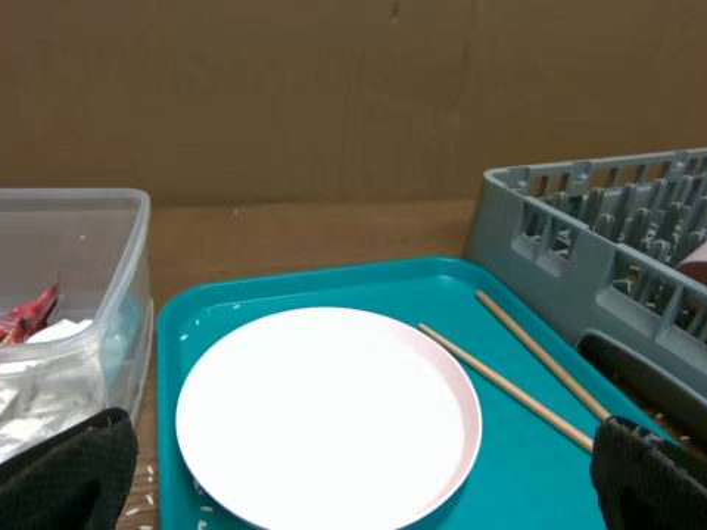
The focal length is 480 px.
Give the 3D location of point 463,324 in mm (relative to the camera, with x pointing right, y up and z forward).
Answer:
(95, -52, 414)

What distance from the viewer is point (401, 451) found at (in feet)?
0.952

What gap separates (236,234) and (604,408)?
0.391 metres

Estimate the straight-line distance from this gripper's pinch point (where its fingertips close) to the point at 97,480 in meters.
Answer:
0.048

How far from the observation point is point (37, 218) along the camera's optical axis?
344 millimetres

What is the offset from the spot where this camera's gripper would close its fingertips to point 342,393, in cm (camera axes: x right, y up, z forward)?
(-0.9, -5.4, 23.3)

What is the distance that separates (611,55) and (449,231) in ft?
1.080

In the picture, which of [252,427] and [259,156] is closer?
[252,427]

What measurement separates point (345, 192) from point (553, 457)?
1.390 ft

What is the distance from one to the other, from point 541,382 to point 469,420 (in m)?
0.089

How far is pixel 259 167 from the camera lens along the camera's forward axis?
1.942 feet

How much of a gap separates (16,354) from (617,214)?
59.9cm

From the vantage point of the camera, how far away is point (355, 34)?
53.9 centimetres

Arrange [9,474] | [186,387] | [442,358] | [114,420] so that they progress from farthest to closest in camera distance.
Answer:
[442,358] → [186,387] → [114,420] → [9,474]

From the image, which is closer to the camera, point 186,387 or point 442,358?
point 186,387

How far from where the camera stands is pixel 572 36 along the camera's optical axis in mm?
595

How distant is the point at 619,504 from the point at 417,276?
38.9 cm

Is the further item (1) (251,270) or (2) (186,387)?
(1) (251,270)

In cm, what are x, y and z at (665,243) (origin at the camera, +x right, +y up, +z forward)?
(35.1, 2.4, 52.5)

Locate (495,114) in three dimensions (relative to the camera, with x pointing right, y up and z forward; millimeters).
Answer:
(188, 200, 626)

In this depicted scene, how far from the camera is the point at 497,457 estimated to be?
294 mm

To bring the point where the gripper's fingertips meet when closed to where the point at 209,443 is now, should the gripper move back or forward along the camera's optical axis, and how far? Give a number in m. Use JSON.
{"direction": "forward", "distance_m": 0.180}

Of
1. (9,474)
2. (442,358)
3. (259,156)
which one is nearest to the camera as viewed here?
(9,474)

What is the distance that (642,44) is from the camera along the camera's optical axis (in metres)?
0.622

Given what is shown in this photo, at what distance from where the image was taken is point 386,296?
0.442m

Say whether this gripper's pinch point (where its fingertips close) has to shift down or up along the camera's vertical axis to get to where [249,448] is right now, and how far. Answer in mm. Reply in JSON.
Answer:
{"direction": "down", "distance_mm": 75}

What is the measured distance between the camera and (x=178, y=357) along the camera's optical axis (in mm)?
352
